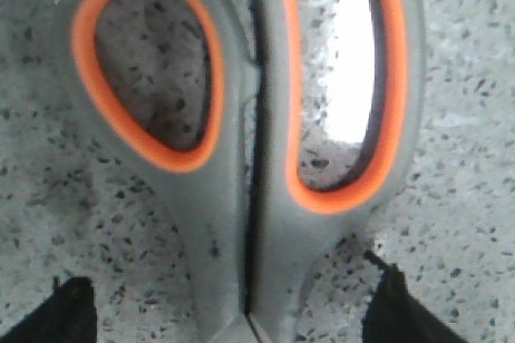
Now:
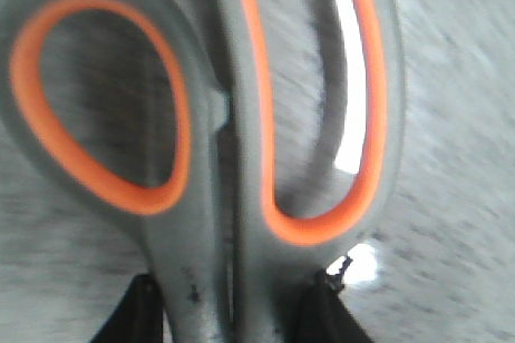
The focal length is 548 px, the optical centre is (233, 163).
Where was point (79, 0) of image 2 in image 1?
moved
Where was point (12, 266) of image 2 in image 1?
out of view
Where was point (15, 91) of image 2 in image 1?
moved
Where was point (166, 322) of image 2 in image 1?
on the gripper
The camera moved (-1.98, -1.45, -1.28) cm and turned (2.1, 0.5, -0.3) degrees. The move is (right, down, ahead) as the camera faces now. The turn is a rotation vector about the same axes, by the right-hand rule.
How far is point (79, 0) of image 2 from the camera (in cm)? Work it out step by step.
Same point in image 1: it moved, so can't triangulate
Estimated depth ~ 10.2 cm
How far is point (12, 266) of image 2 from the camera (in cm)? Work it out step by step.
Same point in image 1: out of view, so can't triangulate
Estimated depth ~ 14.8 cm
